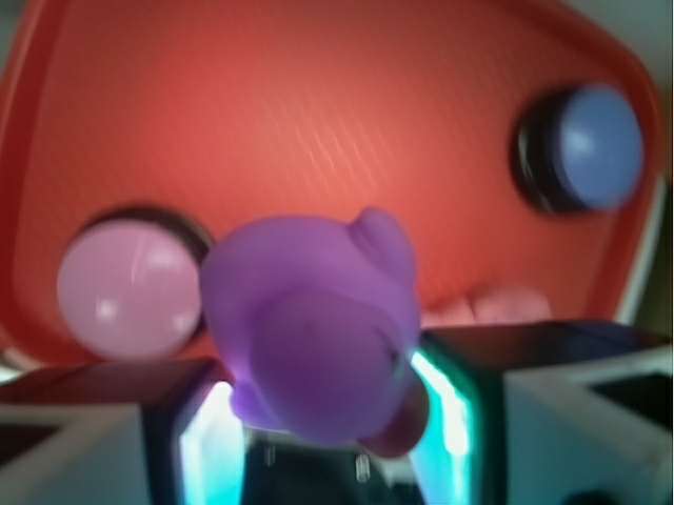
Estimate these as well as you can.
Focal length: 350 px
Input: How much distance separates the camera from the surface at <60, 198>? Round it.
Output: About 18 centimetres.
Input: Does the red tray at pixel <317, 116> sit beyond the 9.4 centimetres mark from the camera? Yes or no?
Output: Yes.
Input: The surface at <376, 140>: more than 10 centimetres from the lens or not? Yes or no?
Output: Yes.
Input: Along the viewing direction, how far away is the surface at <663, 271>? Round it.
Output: About 26 centimetres.
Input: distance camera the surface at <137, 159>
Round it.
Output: About 19 centimetres.
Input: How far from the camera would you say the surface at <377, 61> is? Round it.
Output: About 20 centimetres.
